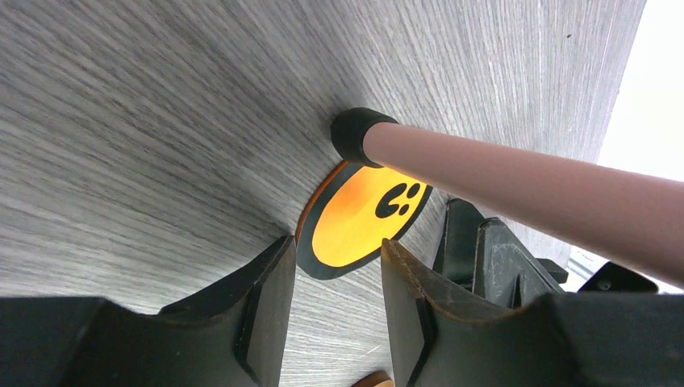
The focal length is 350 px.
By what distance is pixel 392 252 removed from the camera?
11.3 cm

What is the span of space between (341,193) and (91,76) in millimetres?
96

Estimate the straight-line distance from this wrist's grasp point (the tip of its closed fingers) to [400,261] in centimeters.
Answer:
5.1

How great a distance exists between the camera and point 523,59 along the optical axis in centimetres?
18.6

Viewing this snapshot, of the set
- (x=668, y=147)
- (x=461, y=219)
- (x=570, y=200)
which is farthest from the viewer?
(x=668, y=147)

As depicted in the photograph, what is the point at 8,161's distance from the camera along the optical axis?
77mm

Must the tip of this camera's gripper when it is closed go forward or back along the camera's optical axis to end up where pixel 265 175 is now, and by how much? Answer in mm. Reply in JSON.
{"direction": "back", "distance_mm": 26}

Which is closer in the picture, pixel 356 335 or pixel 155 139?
pixel 155 139

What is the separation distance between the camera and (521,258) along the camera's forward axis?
19.0 cm

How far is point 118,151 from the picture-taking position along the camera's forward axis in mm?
89

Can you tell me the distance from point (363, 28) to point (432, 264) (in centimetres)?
20.5

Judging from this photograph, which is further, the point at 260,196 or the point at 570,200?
the point at 260,196

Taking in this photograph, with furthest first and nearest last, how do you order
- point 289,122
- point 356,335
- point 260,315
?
point 356,335 > point 289,122 > point 260,315

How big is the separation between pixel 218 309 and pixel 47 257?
63mm

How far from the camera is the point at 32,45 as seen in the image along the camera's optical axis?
69 mm

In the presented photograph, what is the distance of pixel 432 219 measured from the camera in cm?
22.8

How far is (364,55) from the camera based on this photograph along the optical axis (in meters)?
0.120

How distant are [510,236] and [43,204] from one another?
19.4 centimetres

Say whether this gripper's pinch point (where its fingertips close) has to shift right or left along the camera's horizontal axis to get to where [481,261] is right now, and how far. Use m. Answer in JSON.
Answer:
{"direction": "right", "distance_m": 0.079}

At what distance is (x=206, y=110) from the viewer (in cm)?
9.8

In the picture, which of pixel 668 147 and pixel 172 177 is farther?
pixel 668 147

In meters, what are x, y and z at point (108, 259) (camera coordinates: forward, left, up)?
(0.105, 0.071, -0.020)

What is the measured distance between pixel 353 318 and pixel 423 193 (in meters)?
0.107

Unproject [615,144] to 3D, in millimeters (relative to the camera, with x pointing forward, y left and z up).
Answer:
(415, -329, 60)

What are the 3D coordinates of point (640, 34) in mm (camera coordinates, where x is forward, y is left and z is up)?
(282, -245, 131)

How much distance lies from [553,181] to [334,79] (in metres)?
0.077

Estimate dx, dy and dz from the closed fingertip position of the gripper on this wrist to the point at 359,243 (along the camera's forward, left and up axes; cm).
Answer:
(3.3, -1.2, -0.8)
